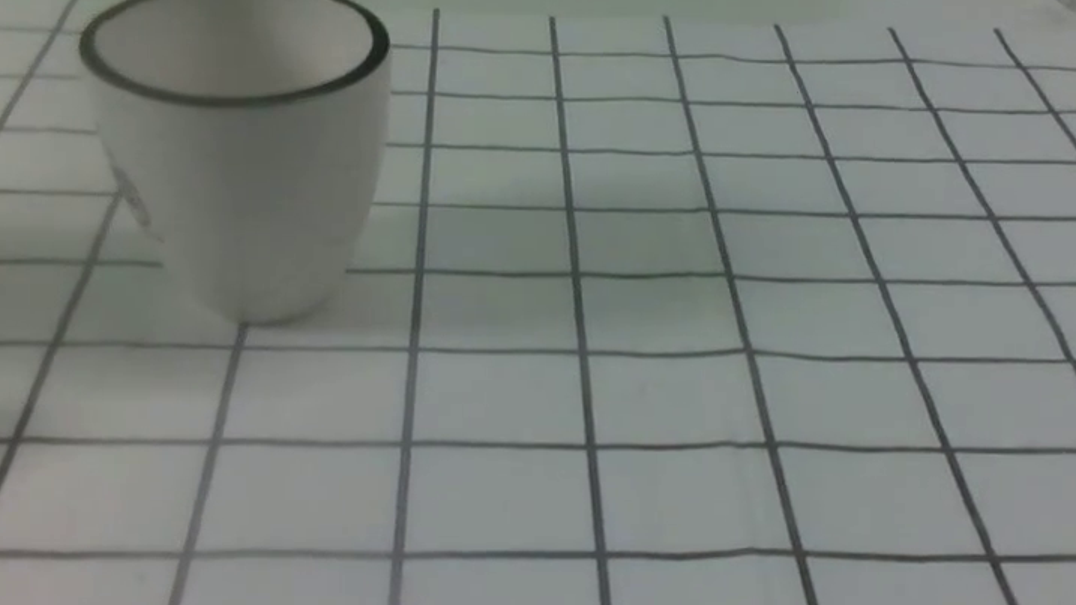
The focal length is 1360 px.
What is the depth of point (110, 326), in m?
0.382
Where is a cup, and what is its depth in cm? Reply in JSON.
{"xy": [236, 63], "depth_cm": 38.1}
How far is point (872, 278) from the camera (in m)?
0.429
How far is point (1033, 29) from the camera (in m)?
0.598
